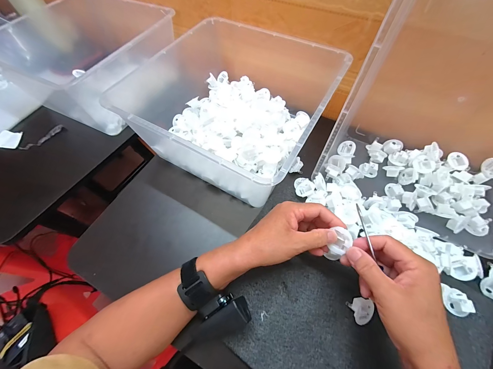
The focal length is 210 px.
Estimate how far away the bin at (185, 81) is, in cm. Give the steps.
Edge pixels: (120, 80), (285, 176)
True size ≈ 37.6 cm
Apparent size = sqrt((285 - 120)^2 + (176 - 80)^2) = 191 px
Distance from the camera = focal length * true size / apparent size = 210 * 37.6 / 191 = 41.3 cm
